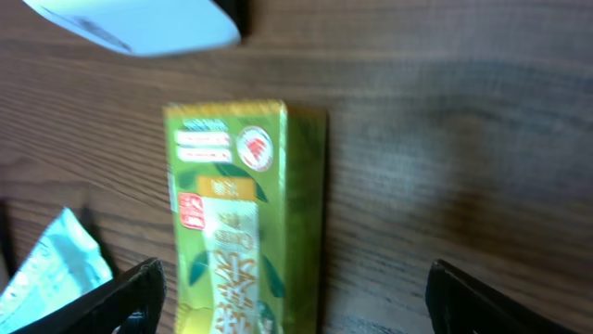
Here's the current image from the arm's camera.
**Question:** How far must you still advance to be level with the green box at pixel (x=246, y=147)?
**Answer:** Approx. 0.026 m

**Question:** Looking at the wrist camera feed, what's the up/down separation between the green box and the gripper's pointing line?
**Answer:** 0.034 m up

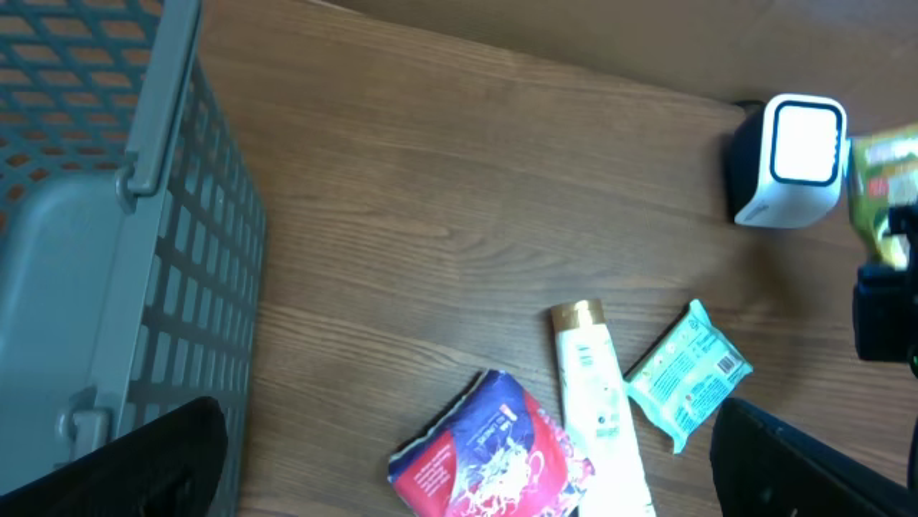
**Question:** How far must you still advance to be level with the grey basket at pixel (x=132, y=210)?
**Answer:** Approx. 0.118 m

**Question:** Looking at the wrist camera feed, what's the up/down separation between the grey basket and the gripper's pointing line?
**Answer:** 0.003 m up

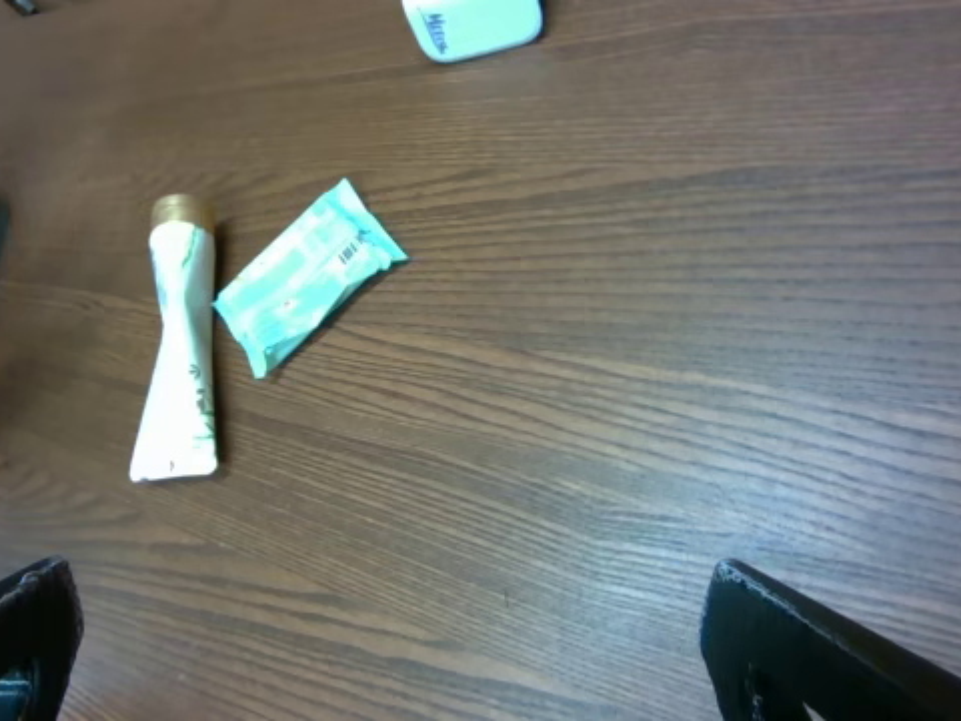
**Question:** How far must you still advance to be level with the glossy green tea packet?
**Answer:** Approx. 0.359 m

